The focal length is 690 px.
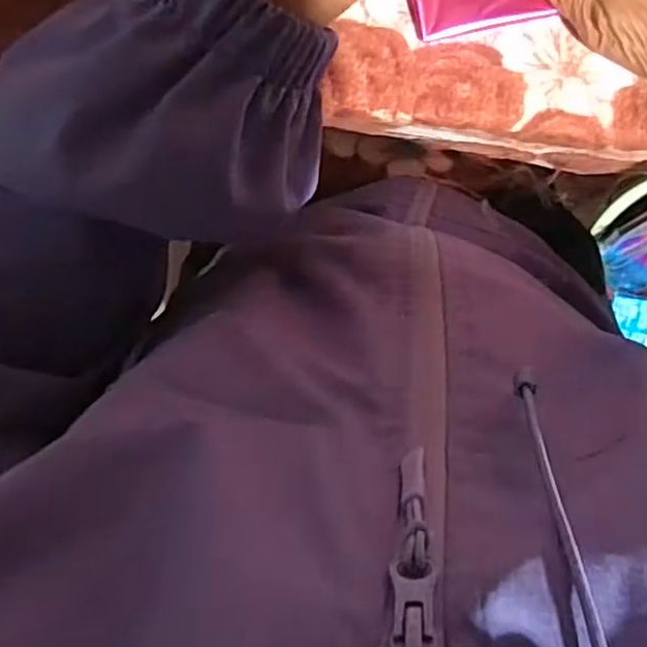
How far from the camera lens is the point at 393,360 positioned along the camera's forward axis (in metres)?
0.260

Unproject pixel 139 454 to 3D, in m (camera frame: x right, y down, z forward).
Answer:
(-0.044, 0.031, 0.197)

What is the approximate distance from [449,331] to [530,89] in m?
0.124

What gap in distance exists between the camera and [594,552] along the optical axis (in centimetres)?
17.3

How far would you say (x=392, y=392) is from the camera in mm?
245

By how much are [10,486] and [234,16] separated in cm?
14.5

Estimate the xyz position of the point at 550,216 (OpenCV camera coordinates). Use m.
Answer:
(0.181, -0.084, 0.518)

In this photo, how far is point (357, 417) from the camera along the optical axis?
0.761 ft

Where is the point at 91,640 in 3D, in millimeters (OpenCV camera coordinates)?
(-44, 62, 167)

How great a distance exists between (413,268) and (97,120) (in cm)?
15.0

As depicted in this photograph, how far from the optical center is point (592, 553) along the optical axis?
0.566 ft

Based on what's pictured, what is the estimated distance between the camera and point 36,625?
0.169 metres

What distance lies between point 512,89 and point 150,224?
0.174 m

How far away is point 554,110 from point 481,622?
0.744 feet

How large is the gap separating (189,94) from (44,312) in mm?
98

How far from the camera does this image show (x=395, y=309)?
291 millimetres

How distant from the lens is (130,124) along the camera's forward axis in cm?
22.8

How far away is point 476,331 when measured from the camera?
0.275 m
